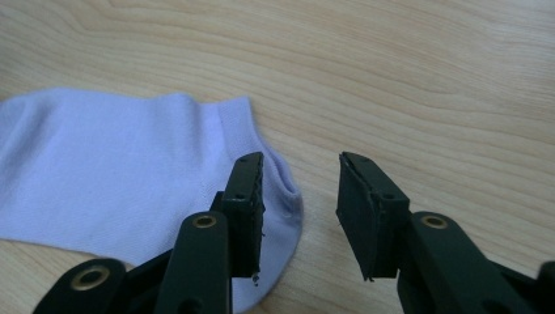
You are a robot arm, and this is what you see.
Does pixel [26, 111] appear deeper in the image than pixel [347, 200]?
yes

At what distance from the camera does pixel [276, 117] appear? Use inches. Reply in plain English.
From where the picture was taken, pixel [276, 117] is about 5.7in away.

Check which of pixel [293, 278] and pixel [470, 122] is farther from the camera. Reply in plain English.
For pixel [293, 278] versus pixel [470, 122], the deeper object is pixel [470, 122].

